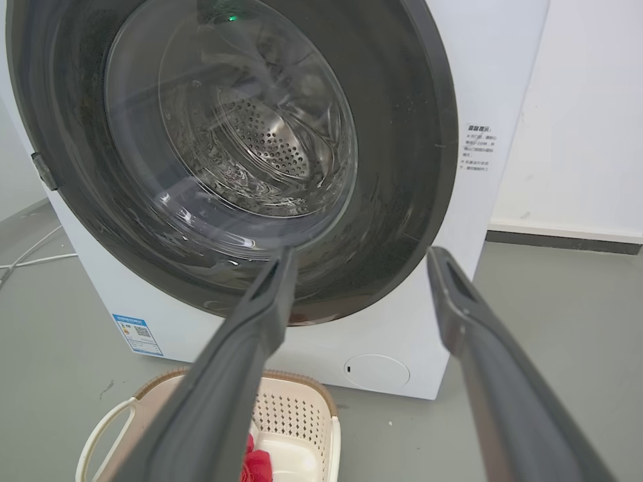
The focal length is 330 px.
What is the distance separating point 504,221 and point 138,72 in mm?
998

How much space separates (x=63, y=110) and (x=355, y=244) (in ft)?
1.212

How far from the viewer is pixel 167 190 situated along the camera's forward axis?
0.471 metres

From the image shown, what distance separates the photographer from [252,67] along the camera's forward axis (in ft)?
1.236

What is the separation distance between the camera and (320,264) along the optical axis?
0.432 meters

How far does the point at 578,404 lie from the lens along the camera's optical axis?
572 millimetres

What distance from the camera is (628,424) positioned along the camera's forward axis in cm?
53.1

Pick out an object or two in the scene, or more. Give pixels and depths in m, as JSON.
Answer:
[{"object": "white wall", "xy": [599, 134], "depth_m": 0.783}]

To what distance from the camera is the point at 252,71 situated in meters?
0.381

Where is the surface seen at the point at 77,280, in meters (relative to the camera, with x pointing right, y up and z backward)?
(-0.695, -0.113, -1.002)

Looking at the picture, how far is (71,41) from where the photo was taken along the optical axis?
356 mm

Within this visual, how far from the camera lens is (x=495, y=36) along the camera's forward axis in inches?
10.73

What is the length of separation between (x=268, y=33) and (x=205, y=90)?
0.389 feet

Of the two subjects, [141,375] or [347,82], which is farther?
[141,375]

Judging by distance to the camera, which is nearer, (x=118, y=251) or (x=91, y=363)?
(x=118, y=251)

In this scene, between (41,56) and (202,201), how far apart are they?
22.5cm

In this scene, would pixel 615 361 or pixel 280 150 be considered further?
pixel 615 361

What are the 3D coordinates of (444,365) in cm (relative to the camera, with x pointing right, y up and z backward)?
(20.2, -20.6, -52.9)
